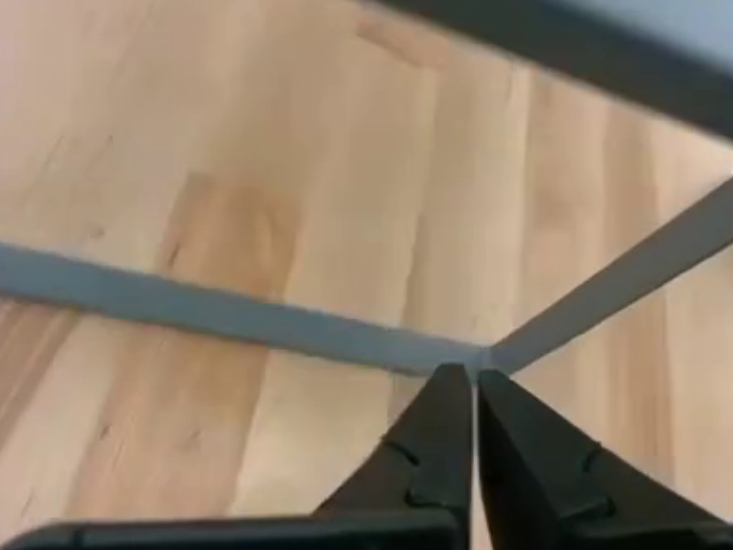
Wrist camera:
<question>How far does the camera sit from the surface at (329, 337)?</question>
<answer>0.223 metres or so.</answer>
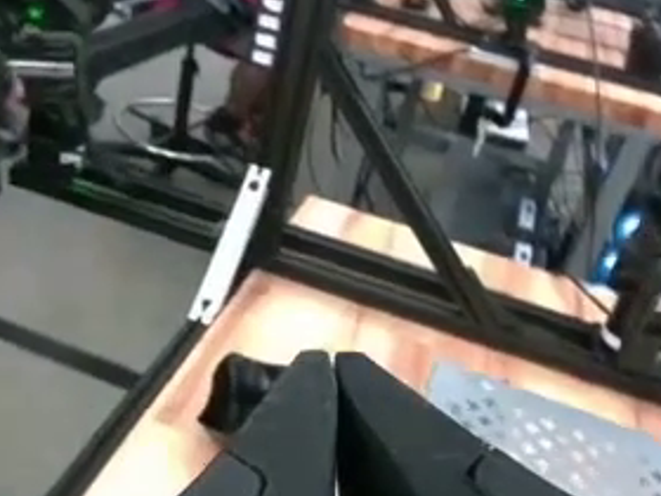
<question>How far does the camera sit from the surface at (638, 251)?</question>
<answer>0.600 metres or so.</answer>
